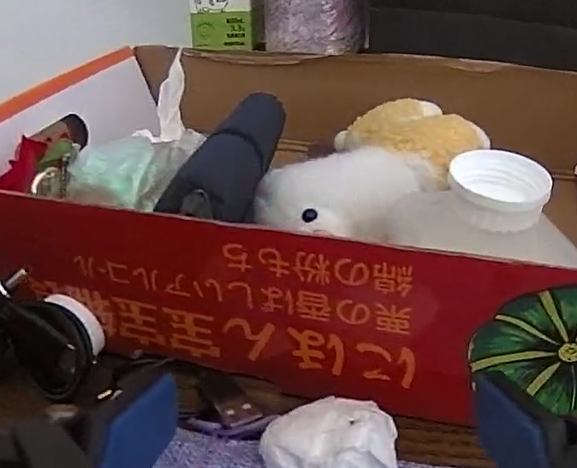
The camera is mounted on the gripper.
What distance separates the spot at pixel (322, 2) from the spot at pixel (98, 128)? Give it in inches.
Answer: 12.9
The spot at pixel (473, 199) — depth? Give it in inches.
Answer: 9.0
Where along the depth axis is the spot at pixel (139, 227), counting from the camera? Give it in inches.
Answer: 8.0
